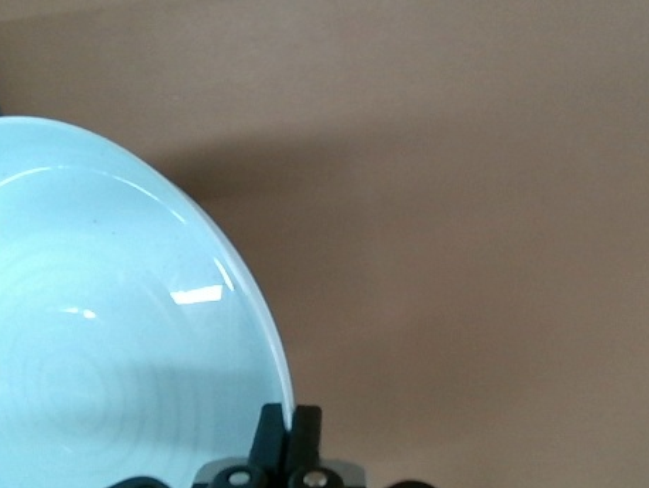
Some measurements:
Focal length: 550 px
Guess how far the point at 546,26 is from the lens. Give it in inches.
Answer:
approx. 19.2 inches
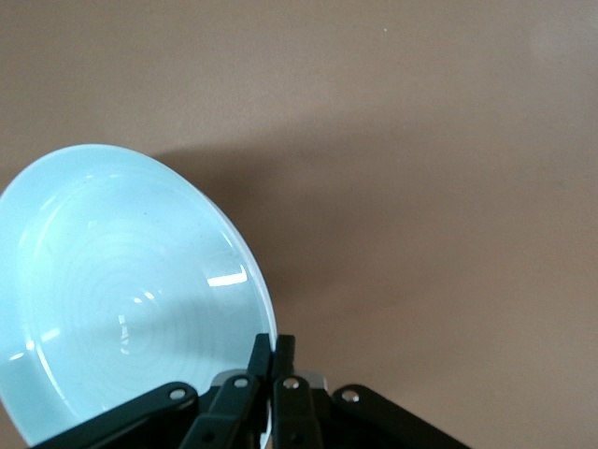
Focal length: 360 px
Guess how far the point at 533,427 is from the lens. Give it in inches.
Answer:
approx. 16.4 inches
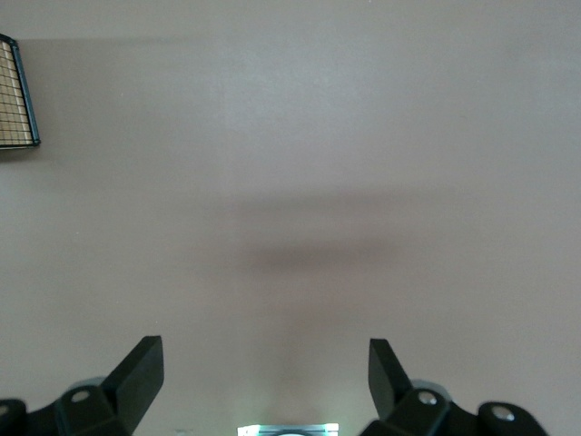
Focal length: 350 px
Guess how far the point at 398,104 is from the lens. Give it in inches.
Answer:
approx. 21.2 inches
